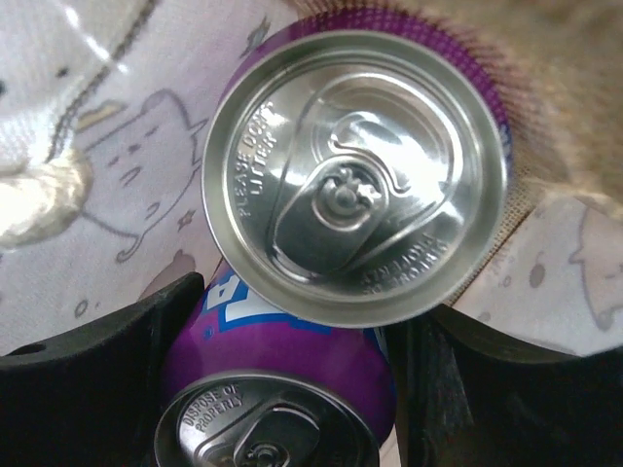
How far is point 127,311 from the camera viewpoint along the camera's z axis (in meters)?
0.100

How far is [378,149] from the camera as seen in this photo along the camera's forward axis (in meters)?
0.067

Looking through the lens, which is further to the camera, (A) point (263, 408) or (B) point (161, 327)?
(B) point (161, 327)

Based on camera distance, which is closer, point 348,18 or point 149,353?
point 348,18

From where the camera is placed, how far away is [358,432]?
0.086 metres

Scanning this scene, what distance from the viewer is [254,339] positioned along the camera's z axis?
0.284 ft

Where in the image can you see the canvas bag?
(128,146)

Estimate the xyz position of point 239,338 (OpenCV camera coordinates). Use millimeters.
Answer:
(-17, 23, 88)

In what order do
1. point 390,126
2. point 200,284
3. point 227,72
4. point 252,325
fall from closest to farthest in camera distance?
point 390,126, point 252,325, point 200,284, point 227,72

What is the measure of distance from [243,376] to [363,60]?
6.6 centimetres

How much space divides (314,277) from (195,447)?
50mm

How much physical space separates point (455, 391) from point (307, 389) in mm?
31

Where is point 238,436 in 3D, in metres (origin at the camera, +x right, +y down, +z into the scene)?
(-0.016, 0.045, 0.085)

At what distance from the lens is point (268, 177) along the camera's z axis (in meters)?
0.072

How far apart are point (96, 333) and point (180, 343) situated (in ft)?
0.064

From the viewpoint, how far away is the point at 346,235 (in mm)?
73

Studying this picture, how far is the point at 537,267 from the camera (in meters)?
0.148

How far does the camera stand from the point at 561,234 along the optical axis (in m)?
0.139
